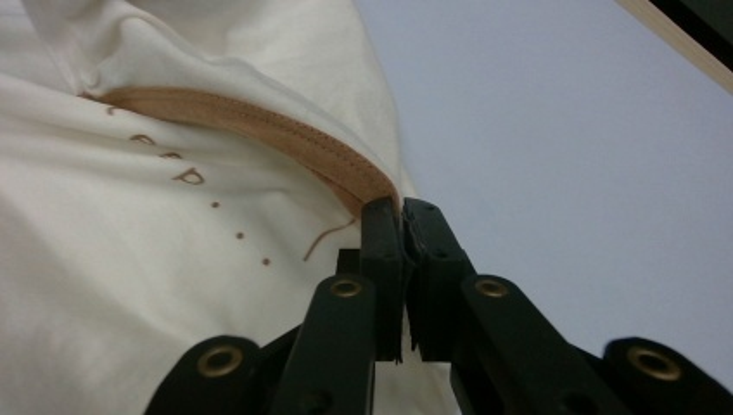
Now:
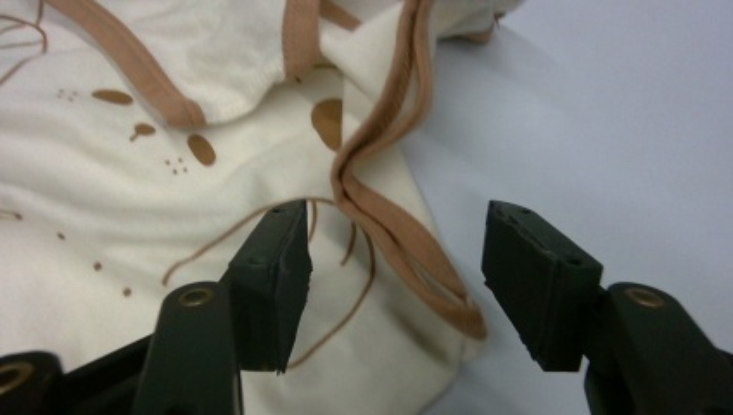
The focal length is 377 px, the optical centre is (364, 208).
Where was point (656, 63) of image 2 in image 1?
[634, 174]
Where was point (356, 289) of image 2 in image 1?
hidden
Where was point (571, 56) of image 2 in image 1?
[581, 154]
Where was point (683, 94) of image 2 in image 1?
[650, 200]
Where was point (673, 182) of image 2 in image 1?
[642, 263]
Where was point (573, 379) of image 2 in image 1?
hidden
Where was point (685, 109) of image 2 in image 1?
[651, 212]
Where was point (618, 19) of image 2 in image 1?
[611, 136]
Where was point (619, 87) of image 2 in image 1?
[611, 185]
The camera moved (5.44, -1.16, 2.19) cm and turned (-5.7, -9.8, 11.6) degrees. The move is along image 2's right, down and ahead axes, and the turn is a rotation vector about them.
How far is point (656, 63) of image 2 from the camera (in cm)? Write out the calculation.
Match in image 1: (634, 174)
Lens distortion: small
Corrected for the turn = (634, 174) rotated by (5.7, 9.8, -11.6) degrees = (735, 56)
Parallax in x = 735 - 656 = 79 px
Pixels from centre = 735 - 364 = 371 px
Depth = (focal length * move right - pixels from centre * move ahead) / parallax = (377 * 5.44 - 371 * 2.19) / 79 = (2050.88 - 812.49) / 79 = 1238.39 / 79 = 15.7 cm
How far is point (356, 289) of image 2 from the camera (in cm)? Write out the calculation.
Match in image 1: hidden, so can't triangulate
Estimated depth ~ 10.2 cm
